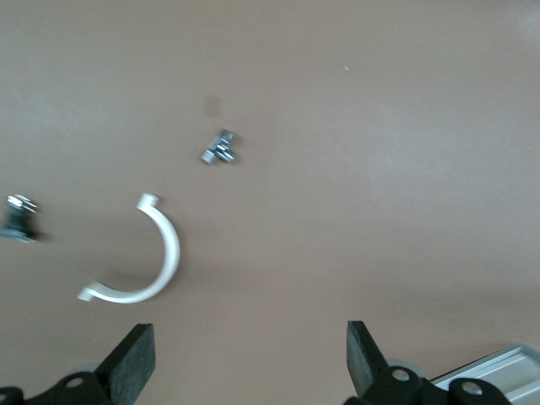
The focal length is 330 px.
Does the white curved strip appear on the left or right relative to the tool tip? Reply in plain English.

The white curved strip? left.

For the small metal fitting at x=218, y=148, what's the left/right correction for the gripper (centimetres)? Reply in plain English.

Roughly 7.3cm left.

What vertical offset, in the gripper frame, lies between the small metal fitting at x=218, y=148 and the gripper's approach axis (centimetres)? Reply in plain English.

Just 12.1cm up.

The white curved strip — depth (centimetres)? Reply in plain English.

It's about 50.5cm away.

